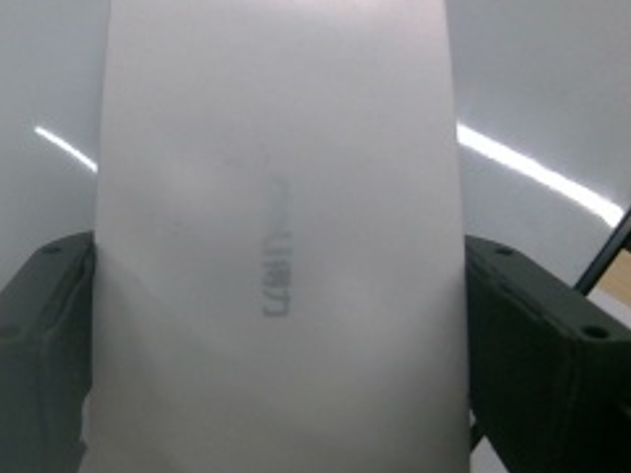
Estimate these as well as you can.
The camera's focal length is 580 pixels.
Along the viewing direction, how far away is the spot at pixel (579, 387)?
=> 7.2 cm
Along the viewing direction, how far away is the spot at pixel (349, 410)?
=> 8.4 cm
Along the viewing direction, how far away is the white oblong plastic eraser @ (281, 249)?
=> 8.5 cm
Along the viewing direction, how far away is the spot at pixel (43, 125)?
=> 13.1 cm
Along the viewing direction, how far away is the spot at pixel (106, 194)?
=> 8.5 cm
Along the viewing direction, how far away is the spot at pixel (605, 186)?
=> 13.0 cm
